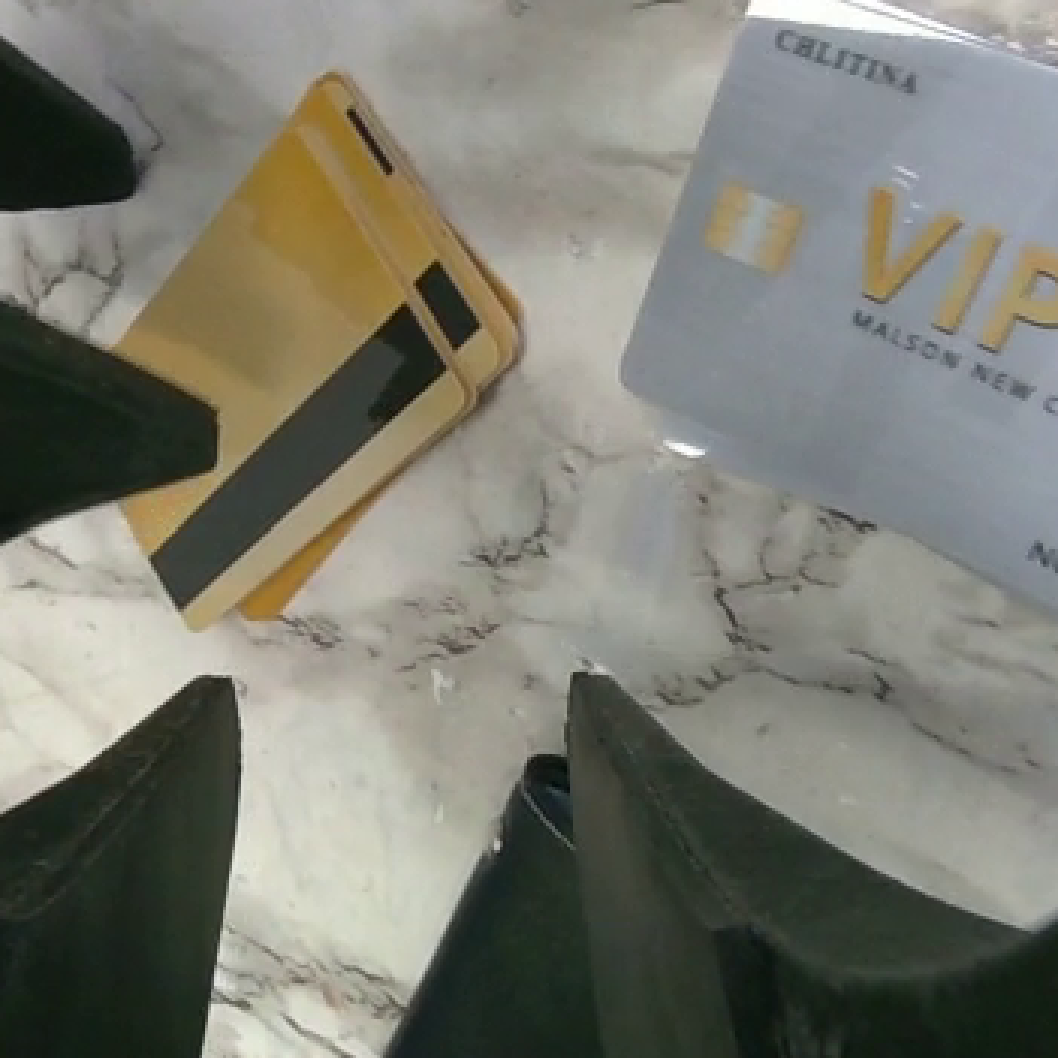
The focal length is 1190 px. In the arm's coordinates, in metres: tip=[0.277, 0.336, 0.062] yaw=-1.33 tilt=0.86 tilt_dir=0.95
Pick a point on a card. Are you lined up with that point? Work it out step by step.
Card: at (281, 318)
Where the gripper would land if lowered straight down: (587, 606)
Offset right in the image: about -0.055 m
Offset up in the image: about 0.042 m
Image right, in the arm's axes = (cos(yaw), sin(yaw)) = (cos(-1.33), sin(-1.33)) = (0.238, -0.971)
Image up, in the arm's axes = (-sin(yaw), cos(yaw)) = (0.971, 0.238)
Move = offset right * image right + offset up * image up = -0.055 * (0.238, -0.971) + 0.042 * (0.971, 0.238) = (0.028, 0.063) m
Goal = tip + move = (0.277, 0.336) + (0.028, 0.063) = (0.305, 0.399) m
Distance to move = sqrt(0.028^2 + 0.063^2) = 0.069 m
Lined up (within 0.02 m)? 0.069 >= 0.02, so no
